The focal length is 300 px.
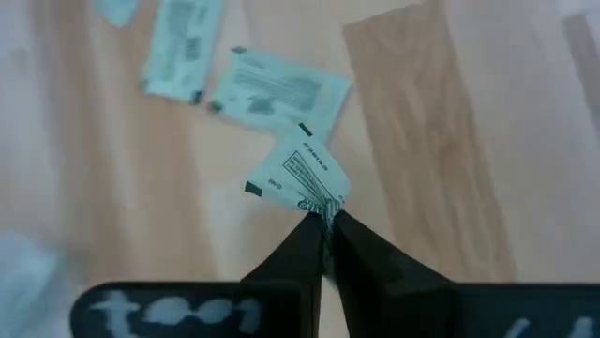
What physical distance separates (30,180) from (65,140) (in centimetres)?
3.2

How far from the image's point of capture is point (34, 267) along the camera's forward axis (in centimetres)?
15.3

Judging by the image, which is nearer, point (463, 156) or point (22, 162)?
point (463, 156)

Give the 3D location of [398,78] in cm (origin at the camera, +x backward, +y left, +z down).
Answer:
(-14.0, -4.5, -4.3)

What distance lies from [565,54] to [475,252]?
9.3cm

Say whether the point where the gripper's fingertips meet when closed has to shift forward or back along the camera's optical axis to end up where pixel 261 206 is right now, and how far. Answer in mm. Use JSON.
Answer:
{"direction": "forward", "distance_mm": 40}

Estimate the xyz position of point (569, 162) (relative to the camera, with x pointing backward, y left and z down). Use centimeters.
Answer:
(-12.8, -11.4, -0.4)

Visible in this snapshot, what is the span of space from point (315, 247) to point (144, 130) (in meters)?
0.13

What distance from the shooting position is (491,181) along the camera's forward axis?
5.23 inches

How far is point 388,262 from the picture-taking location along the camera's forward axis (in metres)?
0.07

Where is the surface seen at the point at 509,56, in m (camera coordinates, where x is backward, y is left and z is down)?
(-0.133, -0.092, -0.051)

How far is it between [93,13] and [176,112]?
7.7 centimetres

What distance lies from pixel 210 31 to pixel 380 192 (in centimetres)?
11.7

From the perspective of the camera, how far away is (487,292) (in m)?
0.04

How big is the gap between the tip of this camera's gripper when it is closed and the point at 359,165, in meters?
0.04

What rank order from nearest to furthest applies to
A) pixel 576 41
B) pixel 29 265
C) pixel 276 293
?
pixel 276 293
pixel 576 41
pixel 29 265

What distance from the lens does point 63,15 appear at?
0.17m

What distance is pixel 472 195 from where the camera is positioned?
13.4cm

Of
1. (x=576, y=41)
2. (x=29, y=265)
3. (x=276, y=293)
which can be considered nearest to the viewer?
(x=276, y=293)

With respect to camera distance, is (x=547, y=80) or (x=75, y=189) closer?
(x=547, y=80)

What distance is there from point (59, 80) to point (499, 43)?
0.23m

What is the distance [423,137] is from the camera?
0.14 m

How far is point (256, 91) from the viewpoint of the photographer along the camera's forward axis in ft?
0.49

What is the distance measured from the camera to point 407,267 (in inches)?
2.57

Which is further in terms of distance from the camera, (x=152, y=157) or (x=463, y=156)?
(x=152, y=157)

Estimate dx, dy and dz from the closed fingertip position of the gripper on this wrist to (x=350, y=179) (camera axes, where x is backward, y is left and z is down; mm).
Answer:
(-33, -12, -15)

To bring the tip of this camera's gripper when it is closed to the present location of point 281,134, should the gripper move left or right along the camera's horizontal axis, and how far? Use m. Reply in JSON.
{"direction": "left", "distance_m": 0.020}
